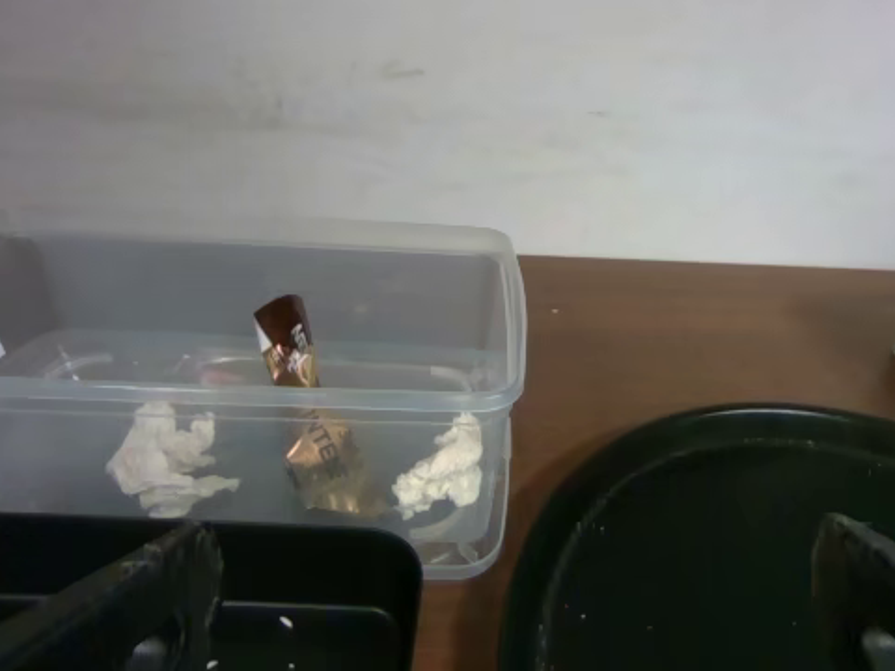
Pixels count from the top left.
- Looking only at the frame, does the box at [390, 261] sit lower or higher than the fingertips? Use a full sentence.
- In the frame, the box at [390, 261] appears higher than the fingertips.
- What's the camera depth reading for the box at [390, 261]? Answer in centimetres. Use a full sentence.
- The photo places the box at [390, 261] at a depth of 39.6 cm.
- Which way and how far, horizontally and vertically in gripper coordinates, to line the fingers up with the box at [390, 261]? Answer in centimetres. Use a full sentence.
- The in-plane displacement from the gripper axis to the box at [390, 261] amounts to 8.6 cm left and 5.8 cm down.
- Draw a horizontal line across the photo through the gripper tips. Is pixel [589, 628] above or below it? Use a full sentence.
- Pixel [589, 628] appears below the gripper tips in the photo.
